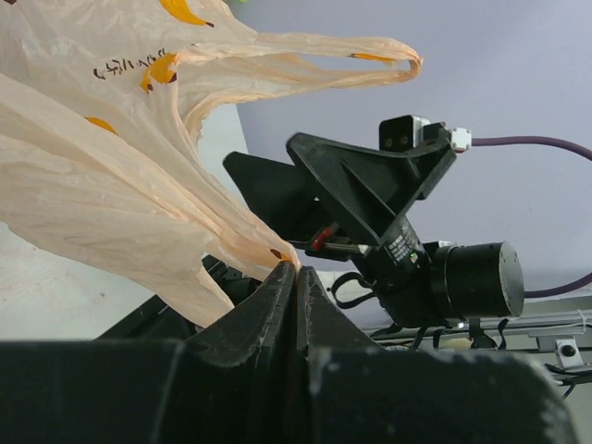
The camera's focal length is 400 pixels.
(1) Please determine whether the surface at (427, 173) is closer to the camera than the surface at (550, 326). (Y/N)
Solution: Y.
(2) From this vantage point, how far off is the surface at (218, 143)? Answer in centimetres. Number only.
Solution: 73.5
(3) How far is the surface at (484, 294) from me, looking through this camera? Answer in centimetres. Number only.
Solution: 28.8
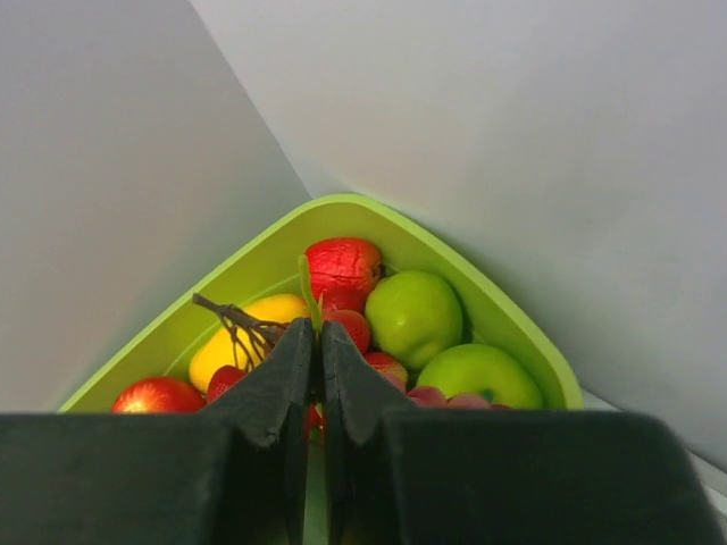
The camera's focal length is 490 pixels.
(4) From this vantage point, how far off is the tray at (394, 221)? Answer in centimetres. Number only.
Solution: 36.6
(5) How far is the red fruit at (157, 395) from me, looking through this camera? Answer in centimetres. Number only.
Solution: 36.6
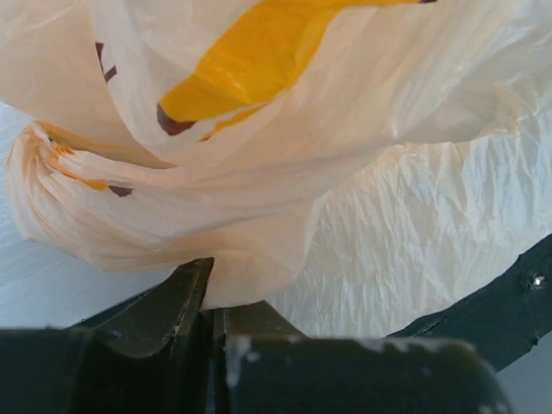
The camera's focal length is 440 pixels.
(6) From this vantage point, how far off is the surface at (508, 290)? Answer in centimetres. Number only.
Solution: 27.8
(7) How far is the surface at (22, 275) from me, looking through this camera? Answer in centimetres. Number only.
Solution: 14.9
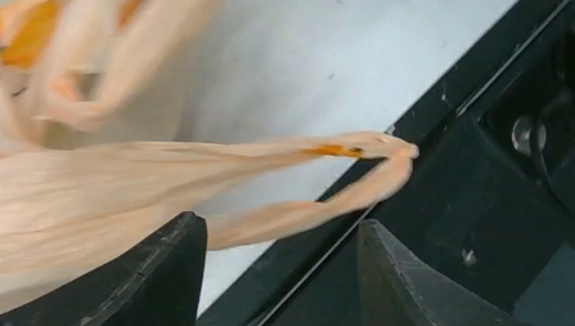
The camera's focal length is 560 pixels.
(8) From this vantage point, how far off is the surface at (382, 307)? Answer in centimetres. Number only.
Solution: 10.3
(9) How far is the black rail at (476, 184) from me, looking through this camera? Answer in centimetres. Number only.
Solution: 42.1
